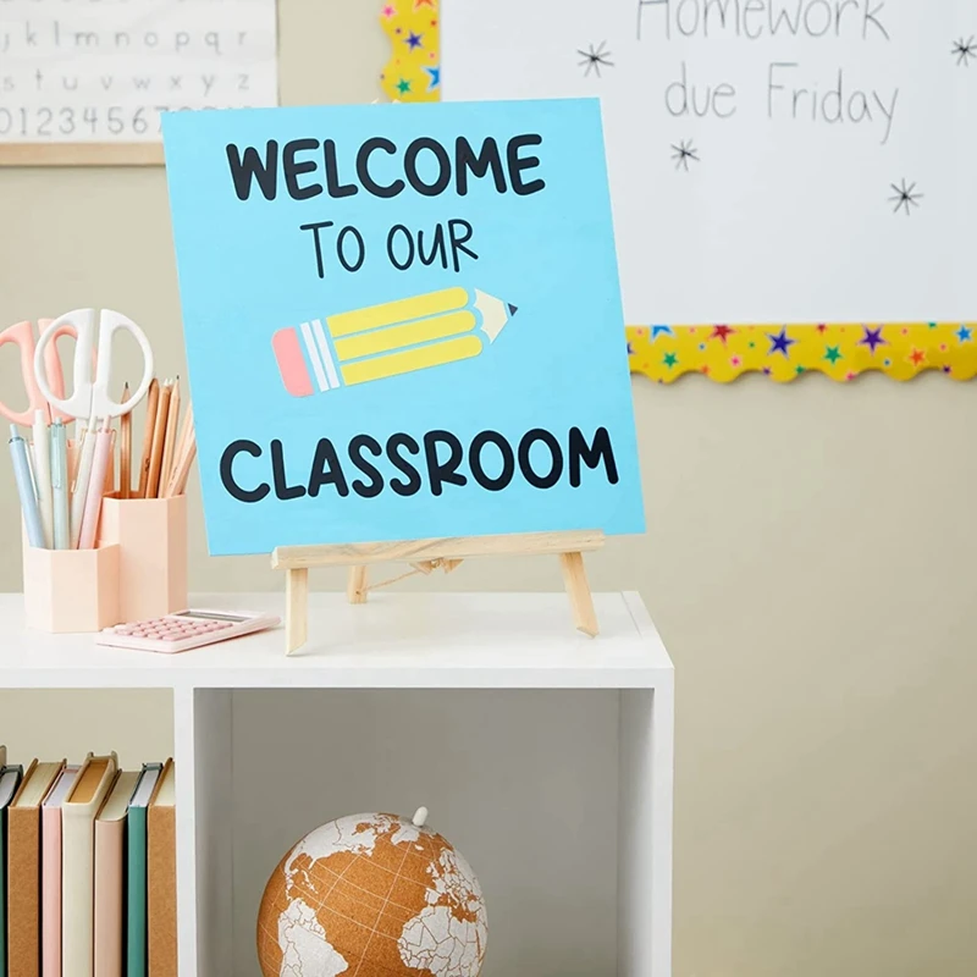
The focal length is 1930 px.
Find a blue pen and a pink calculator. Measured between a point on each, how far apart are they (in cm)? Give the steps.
Blue pen: pixel (60, 485), depth ≈ 138.1 cm
Pink calculator: pixel (183, 630), depth ≈ 134.4 cm
Gap in the image plane ≈ 13.9 cm
Depth gap = 138.1 − 134.4 = 3.7 cm
Straight-line distance = √(gap in the image plane² + depth gap²) = √(13.9² + 3.7²) = 14.4 cm
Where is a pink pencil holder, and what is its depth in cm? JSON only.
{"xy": [148, 553], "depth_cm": 140.7}
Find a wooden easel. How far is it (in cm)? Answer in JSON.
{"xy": [428, 564], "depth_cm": 139.1}
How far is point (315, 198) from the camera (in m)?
1.35
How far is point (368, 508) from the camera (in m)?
1.35
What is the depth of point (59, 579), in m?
1.37
